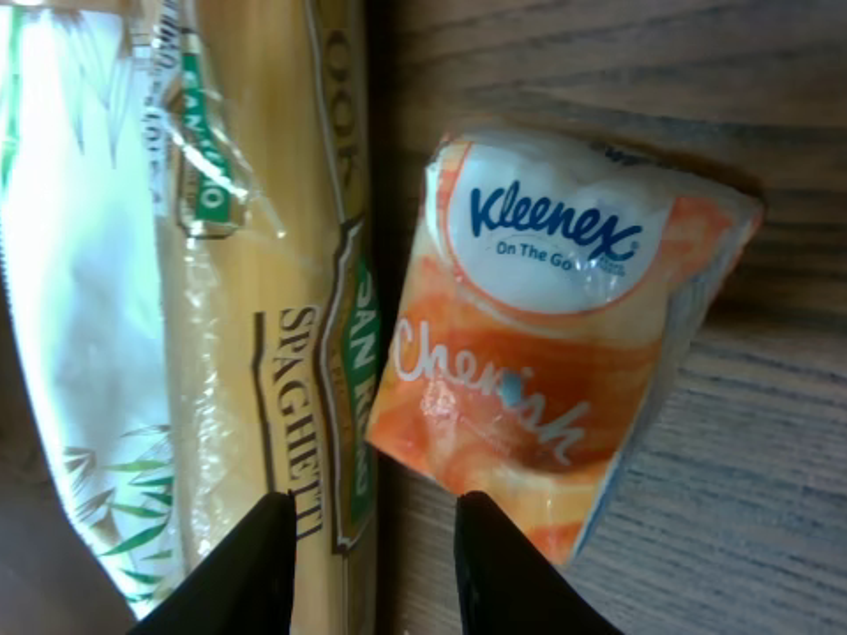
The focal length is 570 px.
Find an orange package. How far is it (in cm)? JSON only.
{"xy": [581, 240], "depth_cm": 8.9}
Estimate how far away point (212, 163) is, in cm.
9.3
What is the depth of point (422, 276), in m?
0.10
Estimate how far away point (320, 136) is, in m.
0.10
